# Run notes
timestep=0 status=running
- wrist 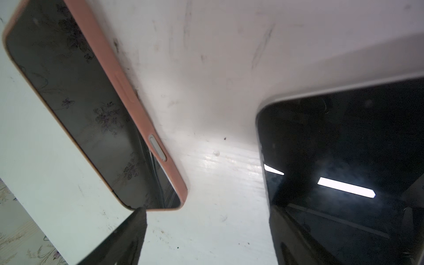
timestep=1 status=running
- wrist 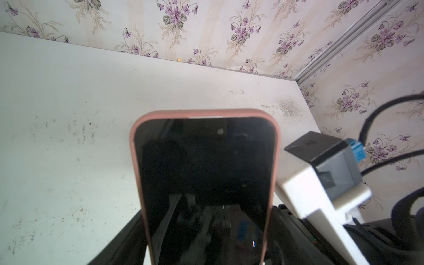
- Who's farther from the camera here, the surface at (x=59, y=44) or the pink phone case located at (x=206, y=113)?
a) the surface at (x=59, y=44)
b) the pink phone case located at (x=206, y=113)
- a
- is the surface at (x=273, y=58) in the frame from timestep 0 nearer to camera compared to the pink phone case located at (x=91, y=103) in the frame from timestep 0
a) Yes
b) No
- a
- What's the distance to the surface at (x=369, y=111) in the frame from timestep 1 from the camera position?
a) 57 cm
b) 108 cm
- a
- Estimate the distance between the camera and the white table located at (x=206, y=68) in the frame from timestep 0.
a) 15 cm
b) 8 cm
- b
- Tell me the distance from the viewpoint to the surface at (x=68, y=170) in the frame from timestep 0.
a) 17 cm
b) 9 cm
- a
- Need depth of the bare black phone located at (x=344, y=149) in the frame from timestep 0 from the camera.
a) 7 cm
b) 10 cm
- a
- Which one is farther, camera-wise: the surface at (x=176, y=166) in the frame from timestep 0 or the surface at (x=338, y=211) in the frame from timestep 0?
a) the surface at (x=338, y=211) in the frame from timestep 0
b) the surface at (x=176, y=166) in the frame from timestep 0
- b
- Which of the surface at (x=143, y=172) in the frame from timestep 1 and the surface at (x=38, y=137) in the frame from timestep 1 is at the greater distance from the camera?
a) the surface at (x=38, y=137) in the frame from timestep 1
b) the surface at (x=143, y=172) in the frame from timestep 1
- a
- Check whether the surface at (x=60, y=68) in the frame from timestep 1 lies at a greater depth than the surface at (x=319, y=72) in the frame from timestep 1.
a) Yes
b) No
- b
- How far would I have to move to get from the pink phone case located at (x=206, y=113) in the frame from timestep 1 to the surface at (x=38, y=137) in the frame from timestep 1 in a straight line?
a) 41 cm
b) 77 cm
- a
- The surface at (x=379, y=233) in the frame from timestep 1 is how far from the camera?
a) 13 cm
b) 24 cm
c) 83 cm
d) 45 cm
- a
